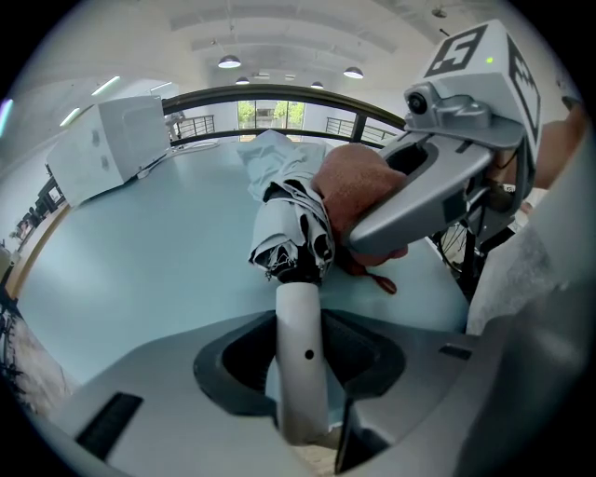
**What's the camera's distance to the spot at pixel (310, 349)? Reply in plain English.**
Around 75 mm.

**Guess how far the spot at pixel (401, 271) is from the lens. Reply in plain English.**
About 147 mm from the camera.

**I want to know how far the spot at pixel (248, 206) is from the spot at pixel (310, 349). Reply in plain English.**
It comes to 194 mm.

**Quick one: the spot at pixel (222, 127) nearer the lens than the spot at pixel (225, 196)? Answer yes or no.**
No.

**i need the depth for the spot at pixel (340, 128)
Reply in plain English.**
It's 4376 mm away.

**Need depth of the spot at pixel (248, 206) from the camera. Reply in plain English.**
Approximately 203 mm.

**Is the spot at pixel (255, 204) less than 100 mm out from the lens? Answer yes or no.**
No.

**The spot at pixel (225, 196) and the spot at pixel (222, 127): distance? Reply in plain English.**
~6936 mm

